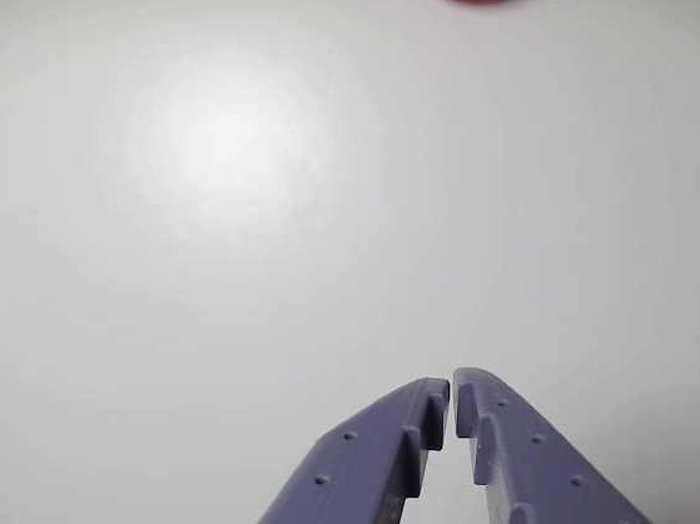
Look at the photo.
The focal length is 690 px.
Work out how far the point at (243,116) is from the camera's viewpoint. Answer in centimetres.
about 30.3 cm
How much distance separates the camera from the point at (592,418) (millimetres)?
about 286 mm
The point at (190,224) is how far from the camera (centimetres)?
about 30.2 cm
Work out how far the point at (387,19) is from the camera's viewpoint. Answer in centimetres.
about 30.2 cm
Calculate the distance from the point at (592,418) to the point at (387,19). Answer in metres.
about 0.206 m
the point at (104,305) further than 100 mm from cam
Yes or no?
yes
